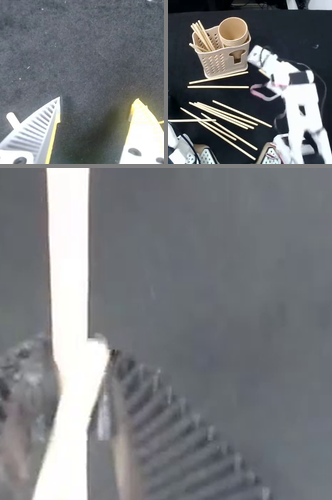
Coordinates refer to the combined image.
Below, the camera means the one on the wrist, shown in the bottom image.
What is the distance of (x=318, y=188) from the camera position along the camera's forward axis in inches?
9.25

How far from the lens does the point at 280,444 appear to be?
264 millimetres

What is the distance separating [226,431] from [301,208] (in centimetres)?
9.0

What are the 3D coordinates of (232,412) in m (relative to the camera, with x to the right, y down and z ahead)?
(0.026, 0.030, 0.253)

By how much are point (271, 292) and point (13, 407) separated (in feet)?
0.499

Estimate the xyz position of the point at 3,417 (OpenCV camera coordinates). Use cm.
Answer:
(-2.7, 1.4, 10.5)

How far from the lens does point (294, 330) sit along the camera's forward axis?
0.822 ft

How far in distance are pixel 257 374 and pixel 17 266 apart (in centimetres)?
10.2

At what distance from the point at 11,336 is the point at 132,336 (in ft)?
0.141

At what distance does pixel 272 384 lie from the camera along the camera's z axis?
0.837 feet

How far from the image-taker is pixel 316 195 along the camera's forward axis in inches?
9.27

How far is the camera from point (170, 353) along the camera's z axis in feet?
0.777

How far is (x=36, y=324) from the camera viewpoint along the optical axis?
0.709ft

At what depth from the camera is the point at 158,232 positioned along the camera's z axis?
0.220 metres

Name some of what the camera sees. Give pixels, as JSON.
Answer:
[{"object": "clamped sticks", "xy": [68, 225]}]
